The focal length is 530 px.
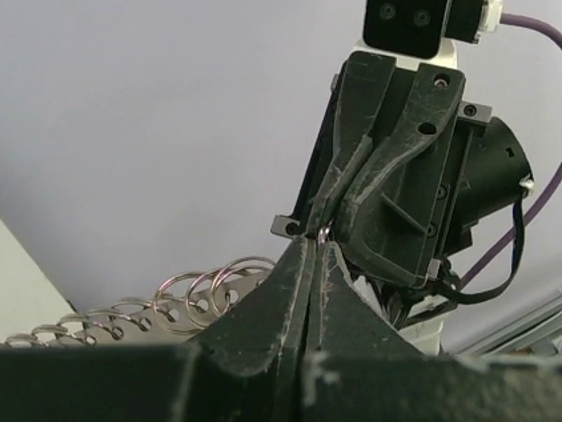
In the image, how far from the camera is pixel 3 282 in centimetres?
69.5

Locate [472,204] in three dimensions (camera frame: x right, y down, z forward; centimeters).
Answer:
(11.8, -0.4, 31.3)

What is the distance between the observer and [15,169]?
0.775m

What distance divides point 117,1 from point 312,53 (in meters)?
0.267

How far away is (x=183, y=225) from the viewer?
2.531 ft

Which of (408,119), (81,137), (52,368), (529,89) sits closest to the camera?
(52,368)

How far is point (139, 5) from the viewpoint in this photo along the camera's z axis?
0.704 m

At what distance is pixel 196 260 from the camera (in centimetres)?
78.2

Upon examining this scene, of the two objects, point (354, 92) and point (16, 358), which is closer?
point (16, 358)

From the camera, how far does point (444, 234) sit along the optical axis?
0.247 meters

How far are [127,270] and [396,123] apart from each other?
647mm

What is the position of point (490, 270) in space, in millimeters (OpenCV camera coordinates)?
(303, 87, 732)

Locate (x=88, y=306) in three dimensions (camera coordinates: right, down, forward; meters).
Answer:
(-0.284, 0.142, 0.816)

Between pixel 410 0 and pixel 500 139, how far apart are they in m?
0.104

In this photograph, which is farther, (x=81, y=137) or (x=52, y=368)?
(x=81, y=137)

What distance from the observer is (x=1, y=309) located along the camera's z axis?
67.0cm

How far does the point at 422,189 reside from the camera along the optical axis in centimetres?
22.8

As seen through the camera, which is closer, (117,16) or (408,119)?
(408,119)

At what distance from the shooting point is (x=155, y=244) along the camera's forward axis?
782 mm

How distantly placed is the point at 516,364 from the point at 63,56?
79.4cm

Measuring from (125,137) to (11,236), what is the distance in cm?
20.3

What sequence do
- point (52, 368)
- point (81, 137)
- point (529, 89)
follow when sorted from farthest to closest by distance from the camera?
point (81, 137)
point (529, 89)
point (52, 368)

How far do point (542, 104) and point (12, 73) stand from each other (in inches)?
28.61
